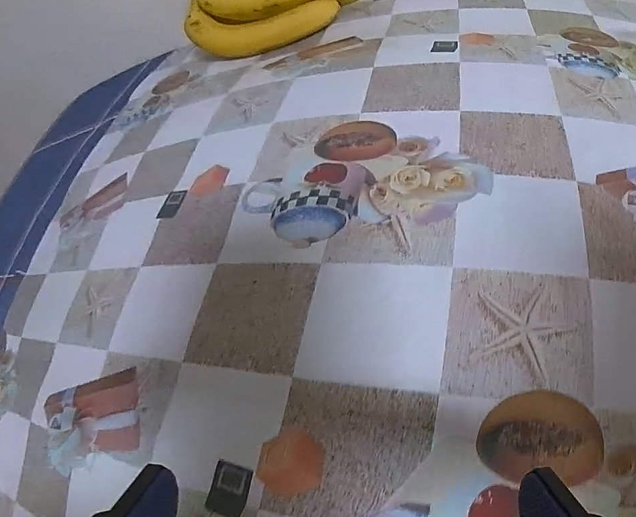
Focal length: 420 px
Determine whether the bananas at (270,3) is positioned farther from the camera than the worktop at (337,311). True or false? true
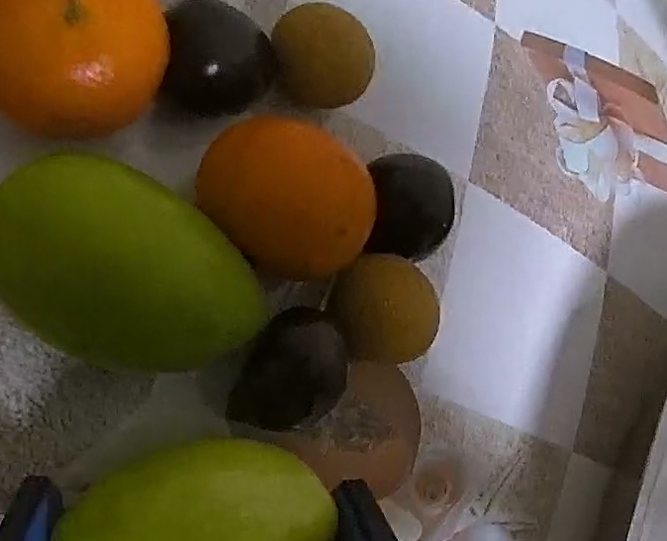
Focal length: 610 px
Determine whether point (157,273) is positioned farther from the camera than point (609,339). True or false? false
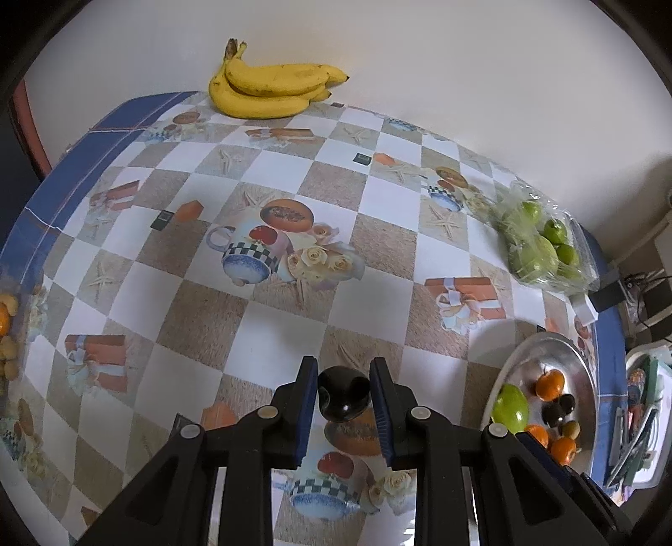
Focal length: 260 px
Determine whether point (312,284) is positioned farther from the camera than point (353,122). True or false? false
